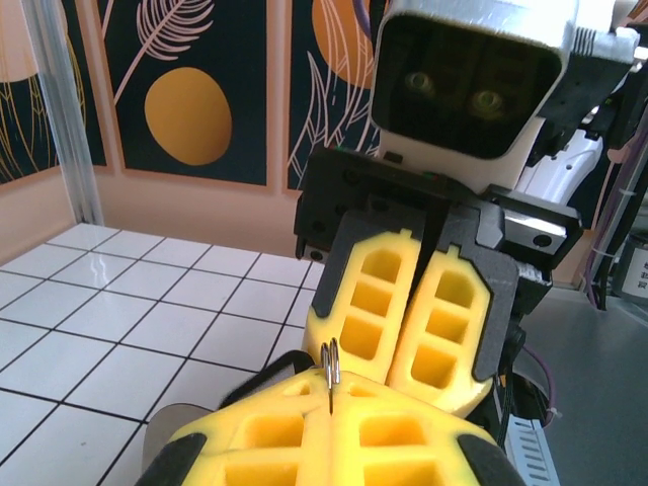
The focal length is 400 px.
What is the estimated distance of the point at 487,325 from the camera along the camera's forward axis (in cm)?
11.3

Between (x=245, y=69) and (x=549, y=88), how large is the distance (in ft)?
2.234

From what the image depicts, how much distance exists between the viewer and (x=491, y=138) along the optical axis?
11.7cm

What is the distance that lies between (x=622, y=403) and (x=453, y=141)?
54.1 cm

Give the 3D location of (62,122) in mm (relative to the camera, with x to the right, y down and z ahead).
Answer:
(-510, -242, 779)

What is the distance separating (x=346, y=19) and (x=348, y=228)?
2.003 ft

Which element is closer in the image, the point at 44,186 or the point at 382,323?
the point at 382,323

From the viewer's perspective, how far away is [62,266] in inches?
26.75

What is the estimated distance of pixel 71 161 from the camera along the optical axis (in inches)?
32.09

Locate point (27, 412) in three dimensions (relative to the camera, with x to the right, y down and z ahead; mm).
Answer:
(-317, 180, 427)

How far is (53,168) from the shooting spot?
795 millimetres

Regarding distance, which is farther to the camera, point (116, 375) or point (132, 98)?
point (132, 98)

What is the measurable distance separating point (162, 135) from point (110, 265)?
10.66 inches

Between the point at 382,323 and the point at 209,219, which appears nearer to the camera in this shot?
the point at 382,323

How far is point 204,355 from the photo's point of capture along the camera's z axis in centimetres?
51.8

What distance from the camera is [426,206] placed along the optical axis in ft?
0.456

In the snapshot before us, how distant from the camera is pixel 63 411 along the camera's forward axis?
0.430 metres
